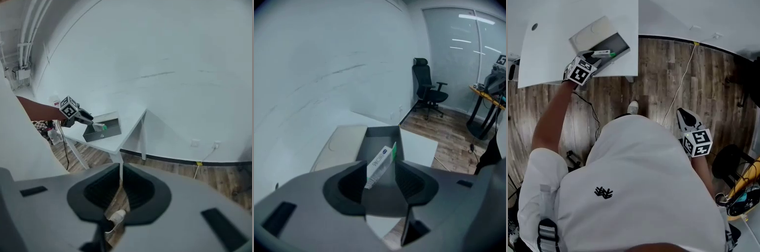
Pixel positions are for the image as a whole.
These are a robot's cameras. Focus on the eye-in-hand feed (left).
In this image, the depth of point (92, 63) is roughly 0.769 m.
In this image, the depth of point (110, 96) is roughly 0.886 m.
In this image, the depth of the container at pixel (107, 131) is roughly 0.473 m.
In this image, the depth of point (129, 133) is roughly 0.479 m.
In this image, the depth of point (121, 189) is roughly 0.805 m.
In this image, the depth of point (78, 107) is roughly 0.393 m.
